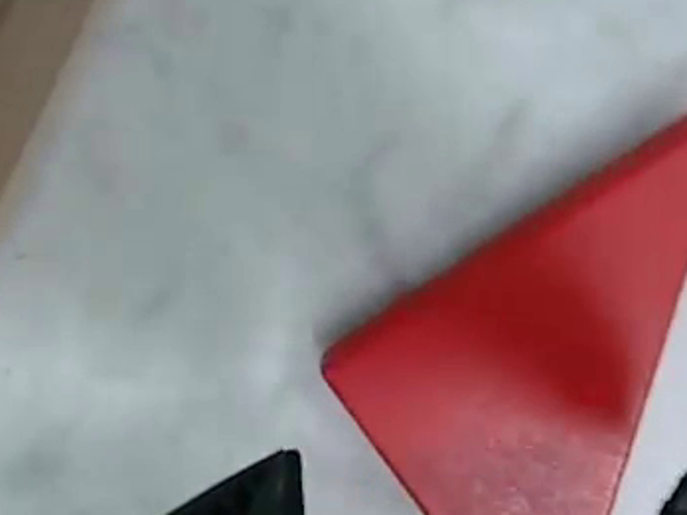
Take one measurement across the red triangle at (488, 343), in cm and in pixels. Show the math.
Actual span: about 4.6 cm
Edge pixels: (384, 310), (649, 395)
Span in pixels = sqrt((649 - 384)^2 + (395 - 310)^2) = 278 px
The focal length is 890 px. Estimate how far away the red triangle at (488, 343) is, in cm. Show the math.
Depth = focal length * actual span / span in pixels = 890 * 4.6 / 278 = 14.7 cm
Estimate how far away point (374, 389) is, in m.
0.148
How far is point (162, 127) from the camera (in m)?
0.139
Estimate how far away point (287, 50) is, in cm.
13.7
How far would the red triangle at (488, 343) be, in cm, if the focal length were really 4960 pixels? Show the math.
Depth = focal length * actual span / span in pixels = 4960 * 4.6 / 278 = 82.1 cm
